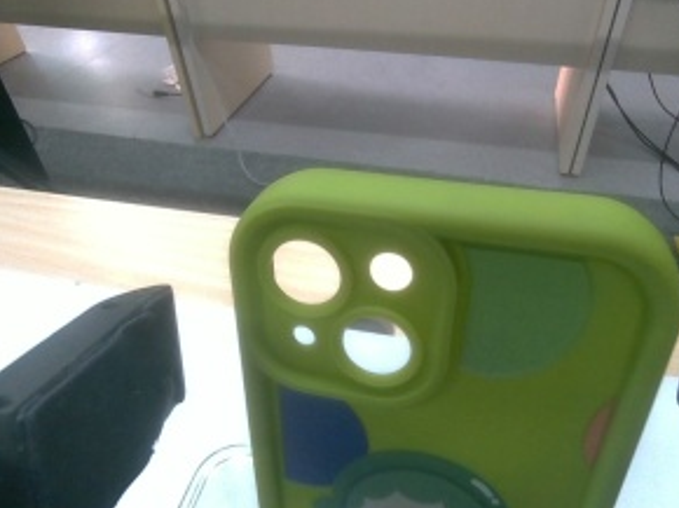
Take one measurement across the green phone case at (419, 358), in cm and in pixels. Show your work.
Real size ≈ 7.7 cm
Edges: (242, 358), (666, 358)
Size in the image = 666 - 242 = 424 px
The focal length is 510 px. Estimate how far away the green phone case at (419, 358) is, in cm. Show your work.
Distance from the camera = focal length · real size / size in the image = 510 · 7.7 / 424 = 9.3 cm
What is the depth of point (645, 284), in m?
0.081
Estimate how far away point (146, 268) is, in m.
0.326
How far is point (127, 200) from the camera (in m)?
1.441
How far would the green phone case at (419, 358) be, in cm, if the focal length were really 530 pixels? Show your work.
Distance from the camera = focal length · real size / size in the image = 530 · 7.7 / 424 = 9.6 cm
